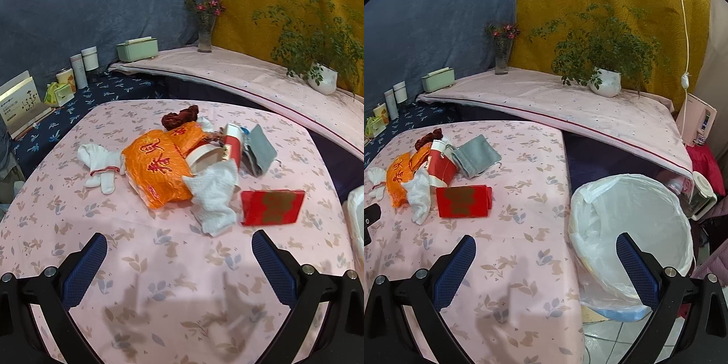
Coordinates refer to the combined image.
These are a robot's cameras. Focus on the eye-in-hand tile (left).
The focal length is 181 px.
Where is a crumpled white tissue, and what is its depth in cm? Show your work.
Location: (215, 195)
Endpoints: (208, 166), (228, 228)
Size in pixels = √((228 − 208)² + (228 − 166)²) = 65 px
Real size ≈ 8.4 cm
Depth = focal length × real size / size in pixels = 181 × 8.4 / 65 = 23.4 cm
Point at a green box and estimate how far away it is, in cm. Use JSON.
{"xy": [137, 49], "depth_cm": 71.5}
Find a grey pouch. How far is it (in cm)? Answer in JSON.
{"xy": [258, 149], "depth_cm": 29.8}
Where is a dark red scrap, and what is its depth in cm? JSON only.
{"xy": [180, 118], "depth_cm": 31.8}
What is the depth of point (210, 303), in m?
0.172
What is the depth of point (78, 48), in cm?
62.1
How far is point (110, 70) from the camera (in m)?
0.824
